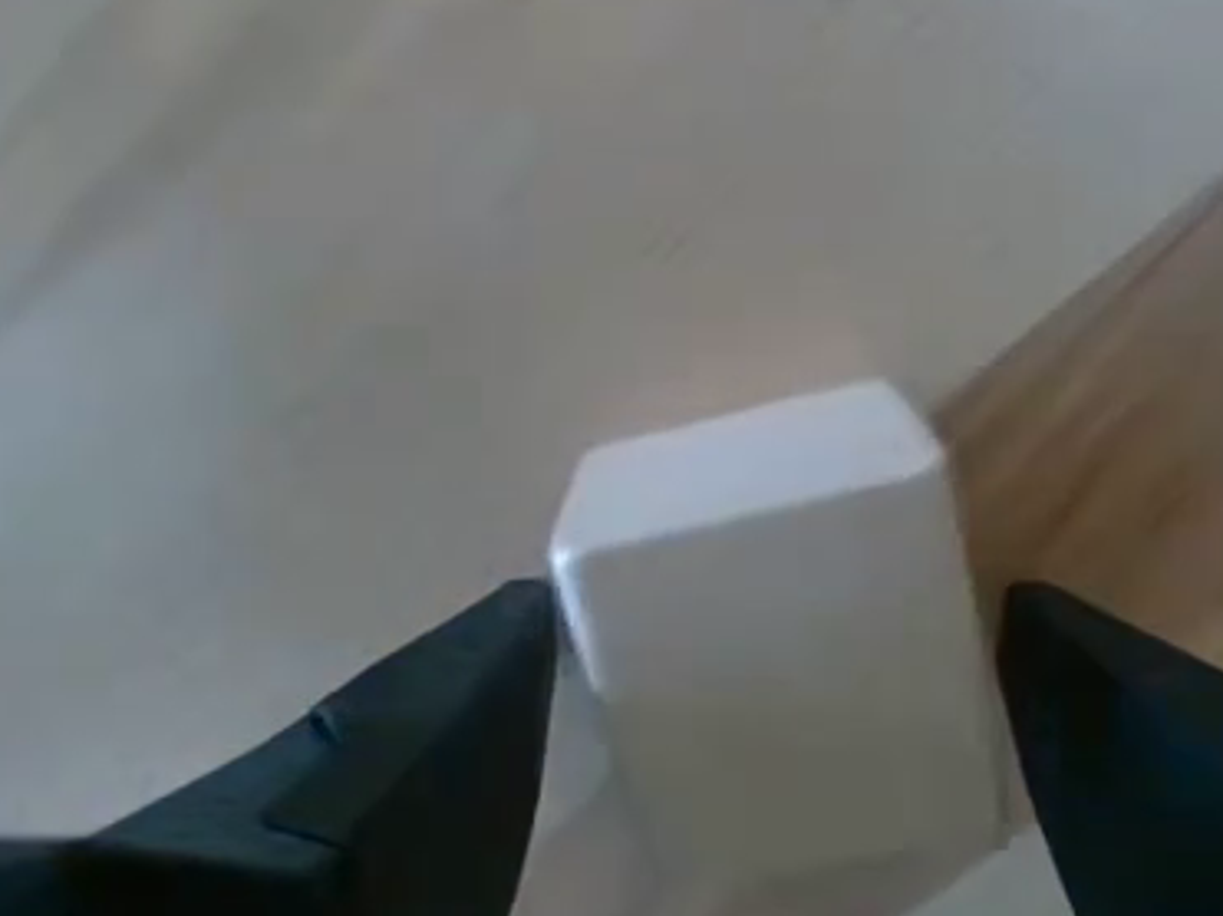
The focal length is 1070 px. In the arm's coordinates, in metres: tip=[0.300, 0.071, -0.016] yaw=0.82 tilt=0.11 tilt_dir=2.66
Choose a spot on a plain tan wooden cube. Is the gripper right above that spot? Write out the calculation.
Plain tan wooden cube: at (773, 640)
Spot straight below the gripper: (798, 637)
Error right in the picture ≈ -0.003 m
Error up in the picture ≈ 0.008 m
Picture right, in the arm's axes = (cos(yaw), sin(yaw)) = (cos(0.82), sin(0.82)) = (0.682, 0.731)
Picture up, in the arm's axes = (-sin(yaw), cos(yaw)) = (-0.731, 0.682)
Move = error right · picture right + error up · picture up = -0.003 · (0.682, 0.731) + 0.008 · (-0.731, 0.682) = (-0.008, 0.003) m
New position = tip + move = (0.300, 0.071) + (-0.008, 0.003) = (0.292, 0.074) m
Length of the move = √((-0.008)² + 0.003²) = 0.009 m
Lined up (within 0.02 m)? 0.009 < 0.02, so yes
